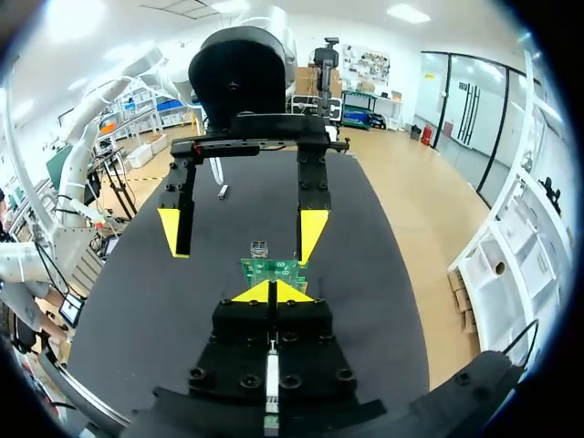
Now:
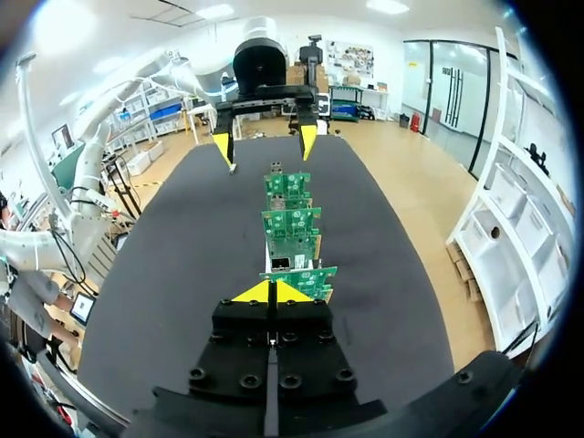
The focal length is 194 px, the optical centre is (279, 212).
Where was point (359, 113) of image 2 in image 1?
[371, 121]
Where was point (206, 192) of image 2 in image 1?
hidden
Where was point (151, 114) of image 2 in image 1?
[158, 105]
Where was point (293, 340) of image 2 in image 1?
on the gripper
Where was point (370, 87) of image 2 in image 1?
[384, 95]
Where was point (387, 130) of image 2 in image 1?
[397, 140]
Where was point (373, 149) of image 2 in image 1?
[382, 161]
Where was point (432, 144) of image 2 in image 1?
[441, 160]
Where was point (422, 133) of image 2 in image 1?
[433, 147]
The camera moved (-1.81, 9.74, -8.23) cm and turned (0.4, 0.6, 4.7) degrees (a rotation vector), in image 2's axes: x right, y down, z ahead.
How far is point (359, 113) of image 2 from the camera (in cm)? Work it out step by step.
Match in image 1: (371, 121)
Lens distortion: too large to triangulate
Depth by eye ~ 332.6 cm
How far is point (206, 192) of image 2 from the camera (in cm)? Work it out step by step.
Match in image 1: hidden, so can't triangulate
Depth by eye ~ 51.0 cm
